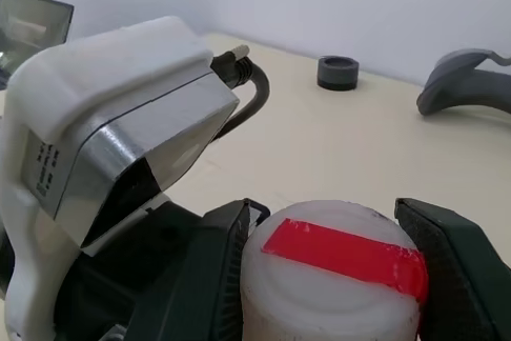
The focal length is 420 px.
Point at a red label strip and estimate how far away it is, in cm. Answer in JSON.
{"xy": [360, 258], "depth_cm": 7.9}
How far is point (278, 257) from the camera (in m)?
0.082
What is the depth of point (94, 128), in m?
0.081
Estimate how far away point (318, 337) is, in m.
0.072
